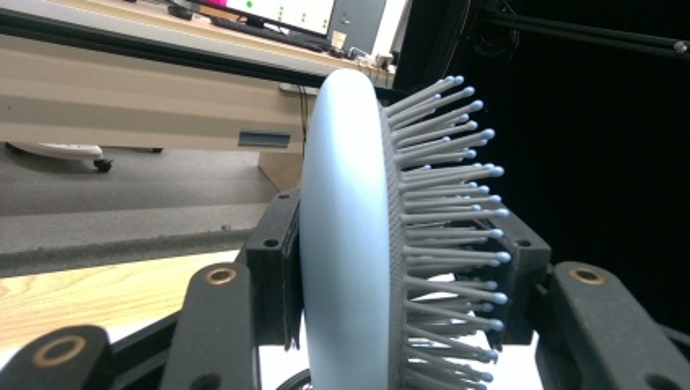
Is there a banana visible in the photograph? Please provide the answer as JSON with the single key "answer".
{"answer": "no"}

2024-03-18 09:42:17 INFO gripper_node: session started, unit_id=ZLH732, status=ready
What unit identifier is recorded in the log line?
ZLH732

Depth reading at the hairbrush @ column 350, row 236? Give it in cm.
7.1

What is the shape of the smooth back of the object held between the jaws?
An elongated, rounded oval

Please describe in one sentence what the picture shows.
A light blue hairbrush with grey bristles is held between the black jaws of a gripper, with a desk and a computer monitor in the background.

